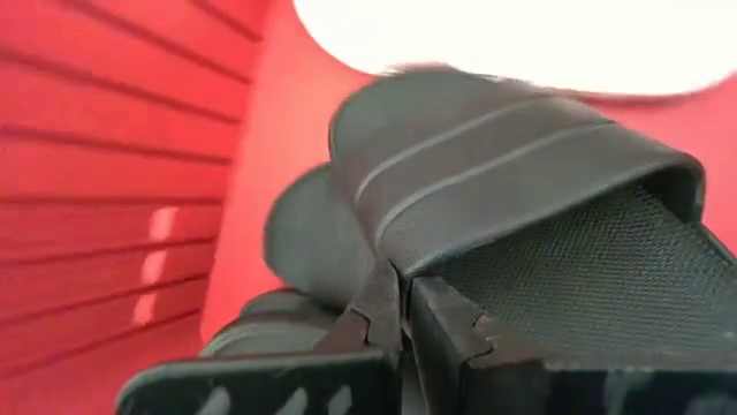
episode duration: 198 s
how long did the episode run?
198 s
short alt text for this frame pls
Gripper reaching for black slide sandals
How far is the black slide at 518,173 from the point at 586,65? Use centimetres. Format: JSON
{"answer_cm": 11}
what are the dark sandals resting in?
a red bin or container
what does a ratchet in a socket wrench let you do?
turn a fastener without repositioning the wrench
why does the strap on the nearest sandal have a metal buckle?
There's no buckle on it, just a plain wide strap with raised lines across it.
